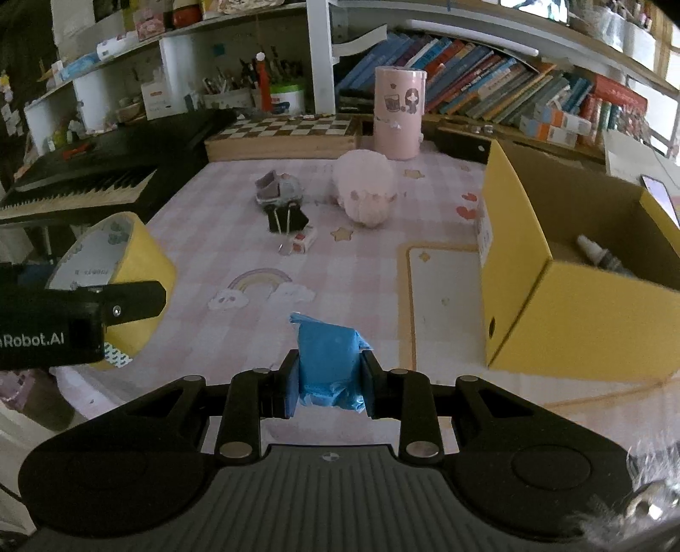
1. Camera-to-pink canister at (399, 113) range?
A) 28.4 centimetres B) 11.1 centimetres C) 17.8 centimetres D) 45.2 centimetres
D
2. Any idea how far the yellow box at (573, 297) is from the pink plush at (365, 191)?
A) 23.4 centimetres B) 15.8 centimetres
A
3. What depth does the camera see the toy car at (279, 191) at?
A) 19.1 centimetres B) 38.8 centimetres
B
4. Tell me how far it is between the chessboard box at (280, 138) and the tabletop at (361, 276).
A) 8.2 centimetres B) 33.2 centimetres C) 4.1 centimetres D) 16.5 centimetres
B
